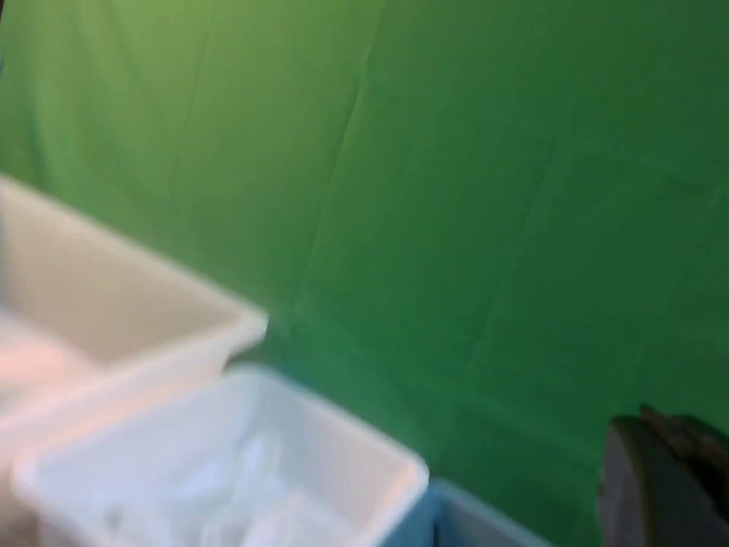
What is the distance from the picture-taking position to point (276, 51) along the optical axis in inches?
26.39

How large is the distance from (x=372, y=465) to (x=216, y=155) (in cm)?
34.6

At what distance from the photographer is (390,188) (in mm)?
630

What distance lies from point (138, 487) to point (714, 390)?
46.2cm

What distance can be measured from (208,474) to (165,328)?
0.558 feet

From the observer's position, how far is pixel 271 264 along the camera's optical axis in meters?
0.70

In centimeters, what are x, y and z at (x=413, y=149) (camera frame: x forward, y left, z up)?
(61.7, -4.4, 11.1)

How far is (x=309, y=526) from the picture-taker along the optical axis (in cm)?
63.0

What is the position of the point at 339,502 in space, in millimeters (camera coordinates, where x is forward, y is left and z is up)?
(657, 23, -219)

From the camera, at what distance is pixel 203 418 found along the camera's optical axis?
2.051 feet

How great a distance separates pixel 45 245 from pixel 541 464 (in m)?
0.57

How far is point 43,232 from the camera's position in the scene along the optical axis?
779 mm

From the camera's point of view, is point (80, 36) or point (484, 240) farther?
point (80, 36)

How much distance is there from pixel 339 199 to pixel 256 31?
0.602ft

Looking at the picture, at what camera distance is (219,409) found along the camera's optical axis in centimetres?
64.5

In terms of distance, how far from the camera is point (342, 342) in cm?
66.8

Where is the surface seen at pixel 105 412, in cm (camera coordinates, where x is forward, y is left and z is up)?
(54.2, 19.9, -10.7)

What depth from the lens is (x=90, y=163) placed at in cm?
79.3

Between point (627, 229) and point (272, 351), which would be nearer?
point (627, 229)

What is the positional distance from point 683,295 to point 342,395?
325mm

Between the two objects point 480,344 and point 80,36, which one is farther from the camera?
point 80,36
